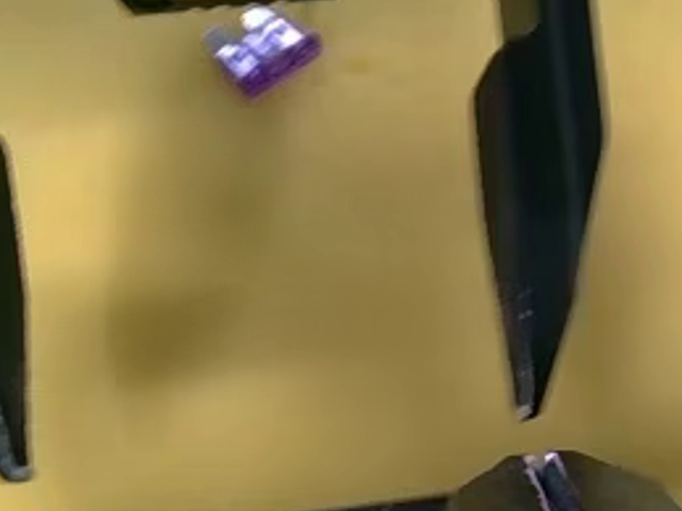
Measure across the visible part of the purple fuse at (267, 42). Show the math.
True span ~ 1.7 cm
Endpoints: (222, 72), (297, 23)
Span in pixels = sqrt((297 - 222)**2 + (72 - 23)**2) = 90 px
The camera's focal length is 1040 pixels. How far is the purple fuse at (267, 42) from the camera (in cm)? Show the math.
Depth = focal length * true span / span in pixels = 1040 * 1.7 / 90 = 19.6 cm
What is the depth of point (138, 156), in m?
0.186
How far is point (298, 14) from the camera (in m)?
0.200
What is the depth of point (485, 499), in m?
0.082
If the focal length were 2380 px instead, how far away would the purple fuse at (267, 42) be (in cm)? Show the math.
Depth = focal length * true span / span in pixels = 2380 * 1.7 / 90 = 45.0 cm
